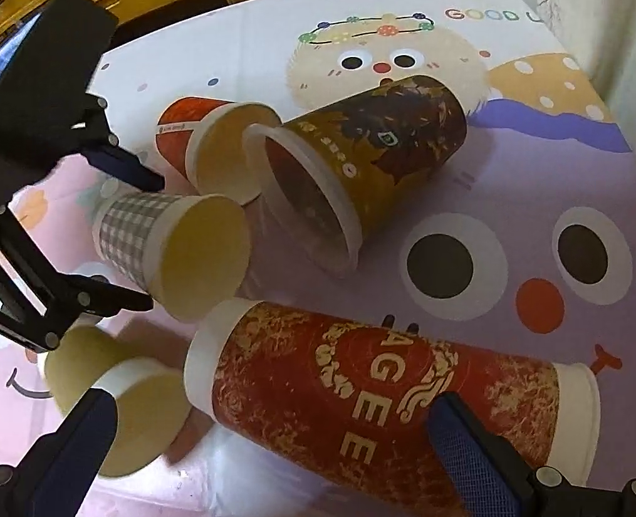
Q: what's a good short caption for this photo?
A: paper cups scattered on a cartoon-print table
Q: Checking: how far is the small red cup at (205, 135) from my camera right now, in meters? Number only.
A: 0.211
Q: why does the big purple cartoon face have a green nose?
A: the purple face's nose is actually orange-red, not green.
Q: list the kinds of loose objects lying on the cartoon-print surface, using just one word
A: cups
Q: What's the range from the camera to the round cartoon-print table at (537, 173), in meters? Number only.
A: 0.235
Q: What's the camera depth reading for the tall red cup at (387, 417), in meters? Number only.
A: 0.125
